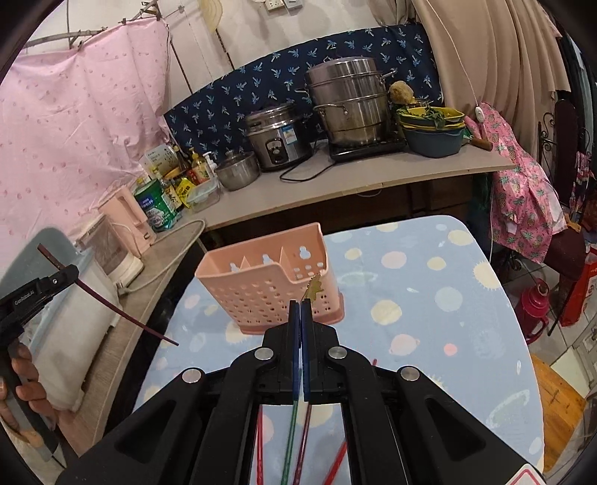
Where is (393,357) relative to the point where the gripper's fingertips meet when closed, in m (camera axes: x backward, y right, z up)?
(-0.138, 0.124, -0.106)

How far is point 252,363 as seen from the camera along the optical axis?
0.071 meters

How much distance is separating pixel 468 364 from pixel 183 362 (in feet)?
1.561

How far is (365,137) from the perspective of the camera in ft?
2.343

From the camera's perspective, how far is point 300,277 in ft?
1.192

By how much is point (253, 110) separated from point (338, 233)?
87.1cm

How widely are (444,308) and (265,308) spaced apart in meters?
0.269

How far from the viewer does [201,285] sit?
1.777 ft

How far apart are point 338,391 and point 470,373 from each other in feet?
0.882

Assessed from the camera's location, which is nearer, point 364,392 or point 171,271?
point 364,392

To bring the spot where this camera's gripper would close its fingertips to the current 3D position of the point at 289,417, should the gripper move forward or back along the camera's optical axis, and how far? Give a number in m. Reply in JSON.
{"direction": "forward", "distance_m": 0.120}

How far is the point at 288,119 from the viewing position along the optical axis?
2.643 feet

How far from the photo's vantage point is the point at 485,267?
1.001ft

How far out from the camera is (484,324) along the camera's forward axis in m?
0.239

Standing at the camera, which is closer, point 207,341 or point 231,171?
point 207,341

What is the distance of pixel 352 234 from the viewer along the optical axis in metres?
0.504

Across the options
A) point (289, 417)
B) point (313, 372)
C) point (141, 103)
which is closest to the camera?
point (313, 372)

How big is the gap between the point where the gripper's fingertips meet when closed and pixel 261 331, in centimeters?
27.3

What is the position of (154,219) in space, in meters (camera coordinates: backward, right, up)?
(-0.802, -0.592, 0.128)

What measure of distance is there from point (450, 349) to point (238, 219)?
64.4cm

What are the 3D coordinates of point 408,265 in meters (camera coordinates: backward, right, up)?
(-0.381, 0.192, -0.026)

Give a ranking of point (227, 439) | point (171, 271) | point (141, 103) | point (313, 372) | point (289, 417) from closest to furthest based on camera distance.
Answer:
point (227, 439), point (313, 372), point (289, 417), point (171, 271), point (141, 103)

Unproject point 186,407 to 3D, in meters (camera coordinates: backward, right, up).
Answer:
(-0.050, -0.033, -0.045)

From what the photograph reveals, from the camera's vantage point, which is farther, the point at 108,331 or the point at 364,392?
the point at 108,331

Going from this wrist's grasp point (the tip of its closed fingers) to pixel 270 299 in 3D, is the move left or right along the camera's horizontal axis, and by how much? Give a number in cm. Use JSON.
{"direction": "left", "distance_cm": 4.2}

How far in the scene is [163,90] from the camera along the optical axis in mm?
889

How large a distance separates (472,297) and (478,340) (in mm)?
76
